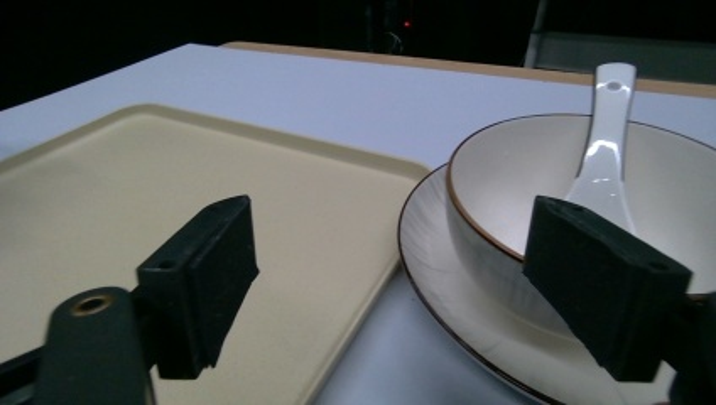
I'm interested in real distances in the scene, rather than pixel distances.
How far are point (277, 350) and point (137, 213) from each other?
171 mm

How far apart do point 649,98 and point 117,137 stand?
0.53 metres

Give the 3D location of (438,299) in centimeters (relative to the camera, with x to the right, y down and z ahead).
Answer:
(3.7, 4.4, 16.6)

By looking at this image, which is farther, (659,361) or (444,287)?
(444,287)

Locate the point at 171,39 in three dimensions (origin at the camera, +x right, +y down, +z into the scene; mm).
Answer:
(-520, -456, 1020)

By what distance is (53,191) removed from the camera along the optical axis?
1.005 ft

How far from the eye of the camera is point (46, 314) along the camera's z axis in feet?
0.68

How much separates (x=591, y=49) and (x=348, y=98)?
141.1 centimetres

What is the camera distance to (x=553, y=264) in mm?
88

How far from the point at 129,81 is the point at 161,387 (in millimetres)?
490

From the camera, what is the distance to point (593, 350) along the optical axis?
75 mm

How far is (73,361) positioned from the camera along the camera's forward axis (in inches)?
1.94

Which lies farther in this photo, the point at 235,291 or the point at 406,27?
the point at 406,27

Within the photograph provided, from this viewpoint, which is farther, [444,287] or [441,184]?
[441,184]

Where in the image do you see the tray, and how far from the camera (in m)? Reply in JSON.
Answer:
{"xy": [169, 169], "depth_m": 0.318}

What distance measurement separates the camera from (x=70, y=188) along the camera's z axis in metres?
0.31

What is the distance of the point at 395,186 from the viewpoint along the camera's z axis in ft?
0.89

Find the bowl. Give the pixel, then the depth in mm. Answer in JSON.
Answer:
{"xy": [522, 169], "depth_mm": 192}

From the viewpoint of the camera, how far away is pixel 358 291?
0.20 m
